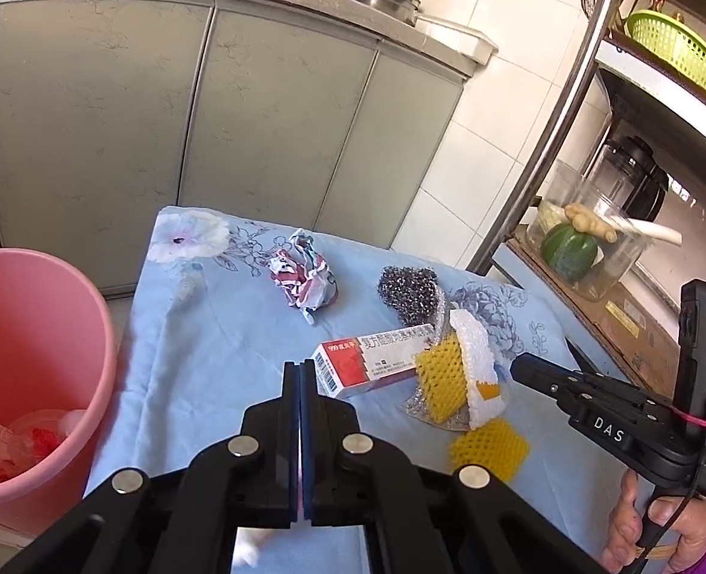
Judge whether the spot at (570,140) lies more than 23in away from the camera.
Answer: Yes.
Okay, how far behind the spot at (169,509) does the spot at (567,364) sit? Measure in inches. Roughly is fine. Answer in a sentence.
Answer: That's about 14in.
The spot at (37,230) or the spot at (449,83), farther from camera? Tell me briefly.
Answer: The spot at (449,83), I'd say.
